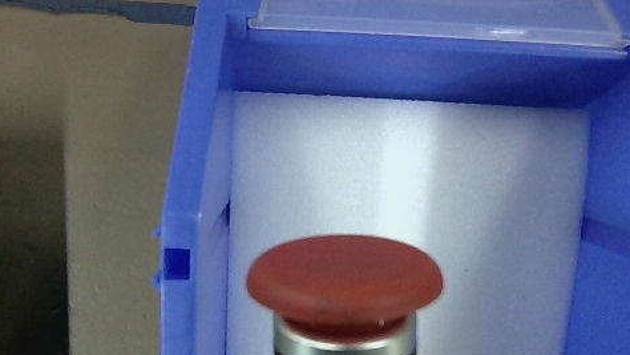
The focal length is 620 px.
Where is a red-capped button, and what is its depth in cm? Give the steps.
Pixel: (336, 285)
Opposite edges: (247, 285), (441, 285)
Apparent size = 441 - 247 = 194 px
Physical size ~ 4.3 cm
Depth = focal length * physical size / apparent size = 620 * 4.3 / 194 = 13.7 cm
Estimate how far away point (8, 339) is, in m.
0.343
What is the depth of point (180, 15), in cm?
31.4
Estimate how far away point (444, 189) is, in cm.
30.4
